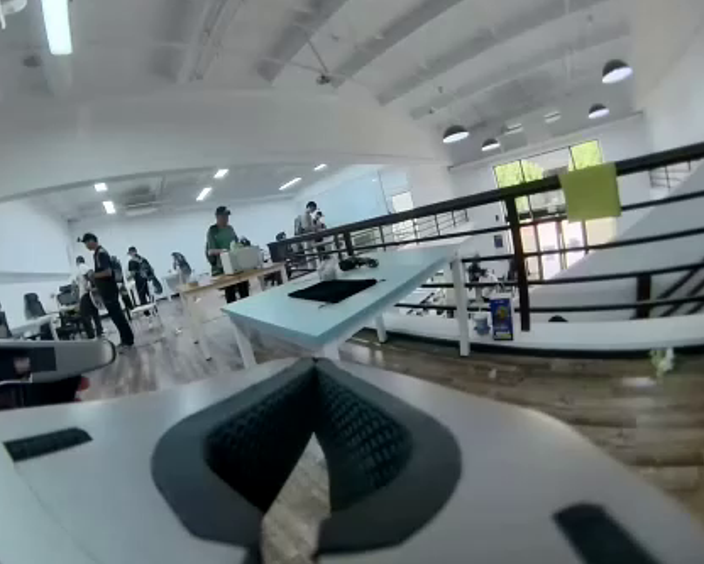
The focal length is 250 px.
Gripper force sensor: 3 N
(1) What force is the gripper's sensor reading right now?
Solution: 3 N
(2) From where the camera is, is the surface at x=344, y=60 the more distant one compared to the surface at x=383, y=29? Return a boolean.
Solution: true
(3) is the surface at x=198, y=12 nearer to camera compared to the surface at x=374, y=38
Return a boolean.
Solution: true
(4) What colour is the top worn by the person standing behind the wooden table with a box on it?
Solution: Green
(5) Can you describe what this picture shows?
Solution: A gripper is in the foreground of a bright, white-walled workspace with tables, several people standing in the background and a dark railing overlooking a lower level.
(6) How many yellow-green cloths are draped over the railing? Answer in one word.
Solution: One
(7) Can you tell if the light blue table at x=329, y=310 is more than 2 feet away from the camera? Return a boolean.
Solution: true
